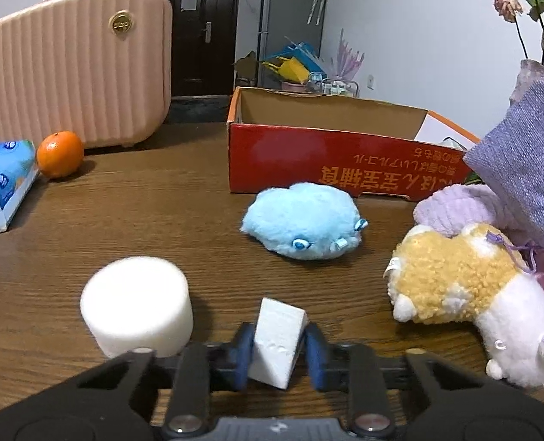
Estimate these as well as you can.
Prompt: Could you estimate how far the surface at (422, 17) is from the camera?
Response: about 111.2 cm

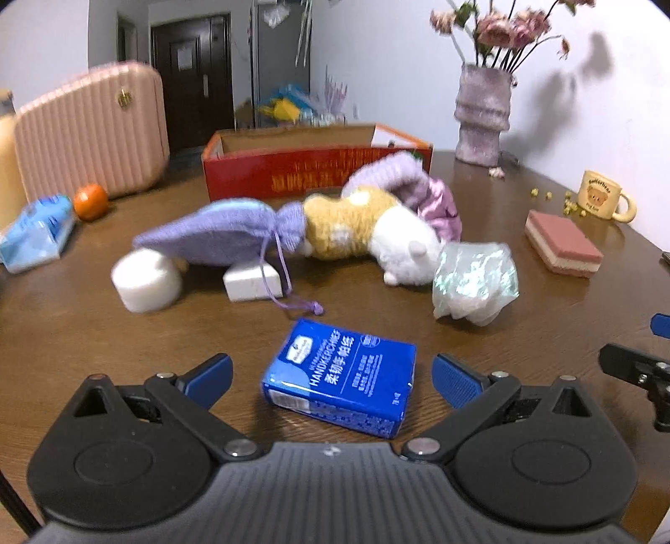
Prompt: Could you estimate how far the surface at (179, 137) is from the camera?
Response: about 393.5 cm

